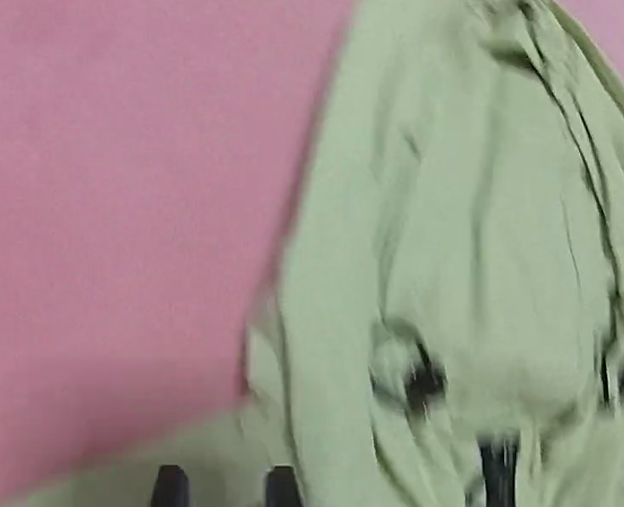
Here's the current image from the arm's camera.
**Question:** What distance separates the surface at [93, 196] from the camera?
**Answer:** 222mm

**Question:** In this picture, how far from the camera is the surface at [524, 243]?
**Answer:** 236mm

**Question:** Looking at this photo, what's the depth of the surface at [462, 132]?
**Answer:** 250mm

